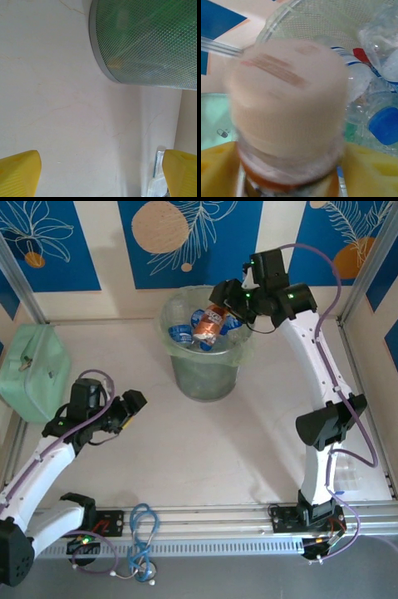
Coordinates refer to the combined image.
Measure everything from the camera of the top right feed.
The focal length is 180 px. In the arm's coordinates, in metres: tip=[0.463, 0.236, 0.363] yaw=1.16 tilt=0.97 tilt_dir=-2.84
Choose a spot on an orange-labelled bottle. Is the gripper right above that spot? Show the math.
Orange-labelled bottle: pixel (289, 99)
Where the gripper would land: (290, 150)
Error right in the picture ≈ 0.026 m
Error up in the picture ≈ 0.021 m
Picture right, in the arm's axes = (cos(yaw), sin(yaw)) = (cos(1.16), sin(1.16)) = (0.399, 0.917)
Picture up, in the arm's axes = (-sin(yaw), cos(yaw)) = (-0.917, 0.399)
Move = error right * picture right + error up * picture up = 0.026 * (0.399, 0.917) + 0.021 * (-0.917, 0.399) = (-0.009, 0.032) m
Goal = tip + move = (0.463, 0.236) + (-0.009, 0.032) = (0.454, 0.268) m
Length of the move = sqrt((-0.009)^2 + 0.032^2) = 0.033 m
Lined up (within 0.02 m)? 0.033 >= 0.02, so no
